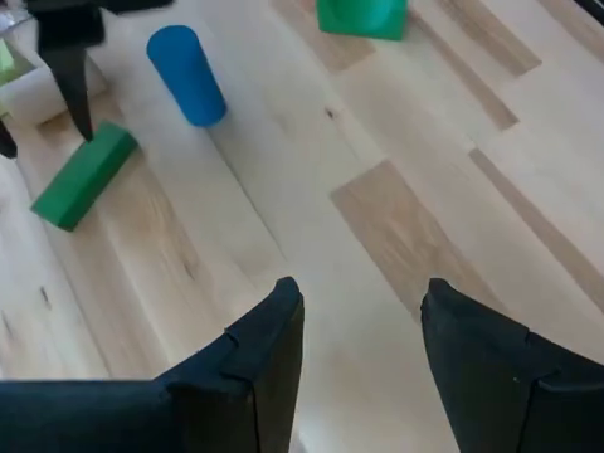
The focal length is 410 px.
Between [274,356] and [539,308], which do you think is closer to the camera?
[274,356]

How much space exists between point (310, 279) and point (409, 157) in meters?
0.10

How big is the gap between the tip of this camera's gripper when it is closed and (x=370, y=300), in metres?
0.13

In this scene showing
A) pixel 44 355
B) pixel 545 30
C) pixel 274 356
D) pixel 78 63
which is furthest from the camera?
pixel 545 30

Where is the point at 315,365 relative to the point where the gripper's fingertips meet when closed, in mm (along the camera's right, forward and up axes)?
(-8, 117, -57)

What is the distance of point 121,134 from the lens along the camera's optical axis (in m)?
0.27

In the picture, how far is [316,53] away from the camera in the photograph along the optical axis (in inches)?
11.49

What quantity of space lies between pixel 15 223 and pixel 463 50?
12.76 inches

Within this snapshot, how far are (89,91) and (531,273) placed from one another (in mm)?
308

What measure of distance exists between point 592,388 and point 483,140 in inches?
9.38

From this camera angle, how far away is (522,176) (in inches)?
9.67

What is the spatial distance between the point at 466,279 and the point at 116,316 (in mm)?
208

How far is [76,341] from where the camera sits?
24.6cm

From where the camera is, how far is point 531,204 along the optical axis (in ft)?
0.79

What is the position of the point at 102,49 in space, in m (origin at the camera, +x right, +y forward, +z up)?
(-0.150, 0.314, 0.133)

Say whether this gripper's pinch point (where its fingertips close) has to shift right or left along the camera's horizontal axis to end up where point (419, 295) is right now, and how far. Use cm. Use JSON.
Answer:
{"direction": "right", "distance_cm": 5.2}

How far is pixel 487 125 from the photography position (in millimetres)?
259

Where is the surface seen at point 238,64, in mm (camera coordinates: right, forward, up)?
(-45, 296, 116)

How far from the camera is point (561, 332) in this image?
21.5 cm

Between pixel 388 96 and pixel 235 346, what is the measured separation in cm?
24.2

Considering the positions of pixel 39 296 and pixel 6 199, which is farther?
pixel 6 199

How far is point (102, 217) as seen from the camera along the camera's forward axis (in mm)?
270

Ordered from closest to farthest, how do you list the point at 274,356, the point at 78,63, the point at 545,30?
the point at 274,356, the point at 78,63, the point at 545,30

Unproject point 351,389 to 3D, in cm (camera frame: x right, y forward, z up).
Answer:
(2.7, 22.0, -8.9)

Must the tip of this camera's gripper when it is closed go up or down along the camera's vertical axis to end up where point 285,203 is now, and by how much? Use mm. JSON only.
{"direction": "up", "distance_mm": 35}

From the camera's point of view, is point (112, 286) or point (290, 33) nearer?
point (112, 286)

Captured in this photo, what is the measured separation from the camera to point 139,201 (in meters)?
0.27
